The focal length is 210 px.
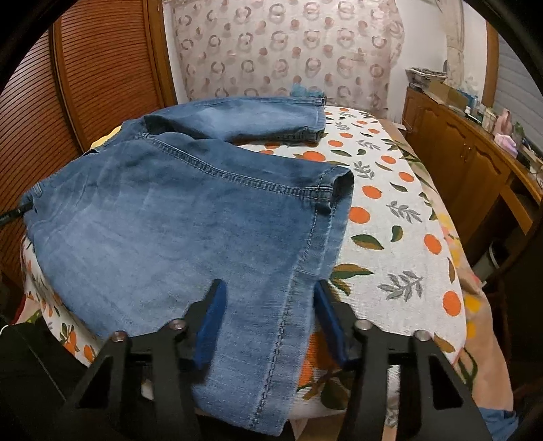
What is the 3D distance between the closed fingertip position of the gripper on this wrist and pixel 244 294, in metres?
0.017

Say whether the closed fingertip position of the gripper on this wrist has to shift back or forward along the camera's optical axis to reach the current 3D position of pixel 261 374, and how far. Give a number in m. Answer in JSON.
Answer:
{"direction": "back", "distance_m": 0.036}

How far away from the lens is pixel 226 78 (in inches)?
67.22

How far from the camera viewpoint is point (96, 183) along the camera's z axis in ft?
0.706

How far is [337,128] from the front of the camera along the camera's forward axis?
30.9 centimetres

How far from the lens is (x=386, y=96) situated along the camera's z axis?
1489mm

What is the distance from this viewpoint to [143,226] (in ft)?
0.579

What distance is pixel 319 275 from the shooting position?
138mm

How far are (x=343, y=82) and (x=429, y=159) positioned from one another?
3.455 ft

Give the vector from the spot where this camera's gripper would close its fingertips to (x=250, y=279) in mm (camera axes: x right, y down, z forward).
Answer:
(-13, -6, 11)

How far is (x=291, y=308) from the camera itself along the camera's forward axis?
122mm

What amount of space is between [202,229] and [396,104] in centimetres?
229.1

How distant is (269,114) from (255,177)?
205 millimetres

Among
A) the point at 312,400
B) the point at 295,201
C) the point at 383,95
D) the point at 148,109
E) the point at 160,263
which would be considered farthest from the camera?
the point at 383,95

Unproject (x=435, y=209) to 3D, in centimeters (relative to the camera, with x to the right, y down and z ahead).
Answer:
(55.9, -8.1, 54.8)

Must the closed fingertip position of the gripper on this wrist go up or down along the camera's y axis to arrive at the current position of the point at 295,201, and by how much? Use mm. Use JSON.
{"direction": "up", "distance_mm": 65}

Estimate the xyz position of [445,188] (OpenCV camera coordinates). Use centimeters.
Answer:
(120.7, -30.7, 104.8)

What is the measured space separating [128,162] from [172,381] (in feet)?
0.909

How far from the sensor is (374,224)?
17.1 centimetres

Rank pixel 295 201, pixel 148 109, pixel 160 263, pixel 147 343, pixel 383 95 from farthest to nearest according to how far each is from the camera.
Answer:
pixel 383 95, pixel 148 109, pixel 295 201, pixel 160 263, pixel 147 343

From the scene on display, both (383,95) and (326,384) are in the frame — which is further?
(383,95)

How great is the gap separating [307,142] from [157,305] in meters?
0.268

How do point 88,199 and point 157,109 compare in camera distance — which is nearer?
point 88,199

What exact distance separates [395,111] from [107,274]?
2390 millimetres

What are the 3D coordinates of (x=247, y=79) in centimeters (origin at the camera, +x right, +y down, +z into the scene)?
(-21.1, -152.7, 169.6)

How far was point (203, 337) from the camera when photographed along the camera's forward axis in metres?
0.076

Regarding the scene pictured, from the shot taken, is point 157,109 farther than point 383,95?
No
